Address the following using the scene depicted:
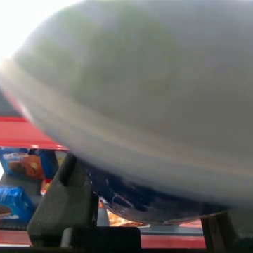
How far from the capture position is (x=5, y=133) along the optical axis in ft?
0.927

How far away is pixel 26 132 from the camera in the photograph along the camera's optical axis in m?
0.281

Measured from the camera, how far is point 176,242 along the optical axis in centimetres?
54.9

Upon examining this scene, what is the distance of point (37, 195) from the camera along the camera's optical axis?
63.1 cm

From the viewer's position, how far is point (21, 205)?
1.923 ft

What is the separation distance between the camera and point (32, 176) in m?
0.662

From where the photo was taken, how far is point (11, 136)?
0.284m

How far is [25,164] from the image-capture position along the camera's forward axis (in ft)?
2.101

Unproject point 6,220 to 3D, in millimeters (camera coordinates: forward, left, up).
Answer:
(594, 307, -241)

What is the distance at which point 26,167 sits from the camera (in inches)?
25.46
